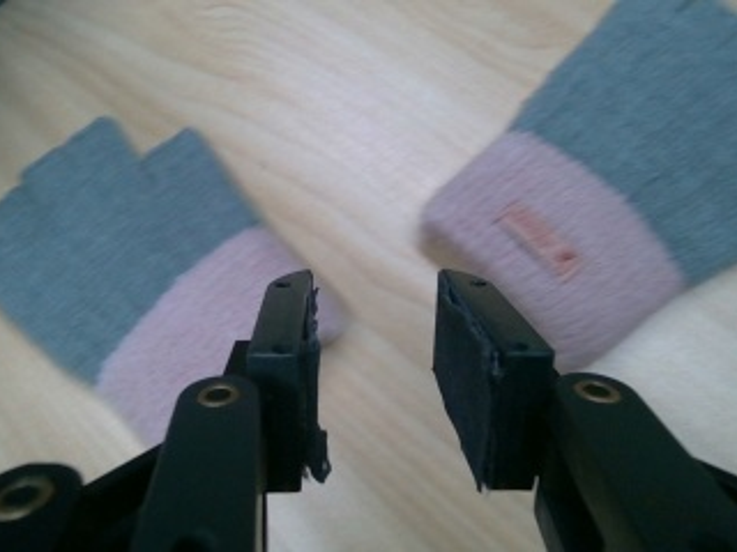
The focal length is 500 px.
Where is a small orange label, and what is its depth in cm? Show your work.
Location: (533, 231)
Edges: (508, 207), (573, 272)
Size in the image = √((573 − 508)² + (272 − 207)²) = 92 px
True size ≈ 3.1 cm
Distance = focal length × true size ÷ size in the image = 500 × 3.1 ÷ 92 = 16.8 cm
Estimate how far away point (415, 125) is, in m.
0.21
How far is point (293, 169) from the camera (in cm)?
21.2
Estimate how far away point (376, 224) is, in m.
0.20
